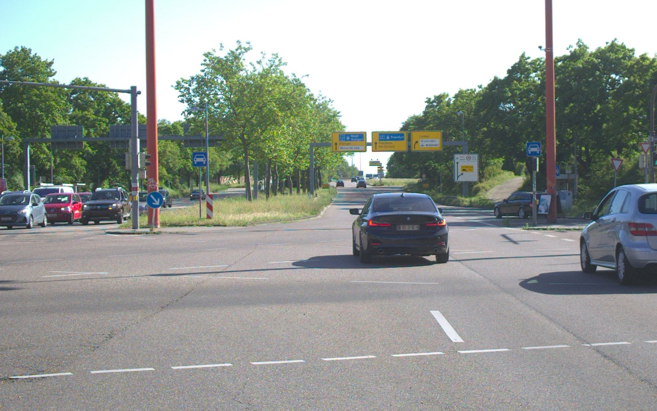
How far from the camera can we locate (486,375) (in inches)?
412

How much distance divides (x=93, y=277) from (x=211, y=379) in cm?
1160

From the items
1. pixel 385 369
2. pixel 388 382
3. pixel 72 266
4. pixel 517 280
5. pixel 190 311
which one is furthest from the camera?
pixel 72 266

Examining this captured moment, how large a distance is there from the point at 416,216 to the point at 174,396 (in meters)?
14.9

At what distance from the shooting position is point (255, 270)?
23.1m

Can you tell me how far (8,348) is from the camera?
12.1 metres

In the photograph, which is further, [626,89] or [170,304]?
[626,89]

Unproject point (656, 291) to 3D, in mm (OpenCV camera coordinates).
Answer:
(4936, 1290, 18561)

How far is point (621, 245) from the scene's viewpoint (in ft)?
67.3

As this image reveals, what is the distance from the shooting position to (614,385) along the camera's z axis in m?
10.0

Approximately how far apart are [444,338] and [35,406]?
5.11m

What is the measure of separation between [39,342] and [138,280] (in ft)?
25.4

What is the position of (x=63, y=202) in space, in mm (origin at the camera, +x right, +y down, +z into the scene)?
(-12276, -117, 57123)

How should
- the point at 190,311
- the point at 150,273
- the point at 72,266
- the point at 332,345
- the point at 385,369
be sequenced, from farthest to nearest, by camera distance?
the point at 72,266, the point at 150,273, the point at 190,311, the point at 332,345, the point at 385,369

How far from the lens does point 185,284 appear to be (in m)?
19.6

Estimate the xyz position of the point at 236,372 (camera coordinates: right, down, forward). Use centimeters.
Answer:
(-80, 144, 1074)

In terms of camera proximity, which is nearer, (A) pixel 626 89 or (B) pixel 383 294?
(B) pixel 383 294

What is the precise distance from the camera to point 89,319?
14516 mm

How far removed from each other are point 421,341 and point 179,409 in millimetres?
4150

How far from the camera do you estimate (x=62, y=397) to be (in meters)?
9.31

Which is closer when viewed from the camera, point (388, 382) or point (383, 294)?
point (388, 382)

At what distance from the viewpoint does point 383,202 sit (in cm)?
2549

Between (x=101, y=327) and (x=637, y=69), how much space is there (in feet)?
206
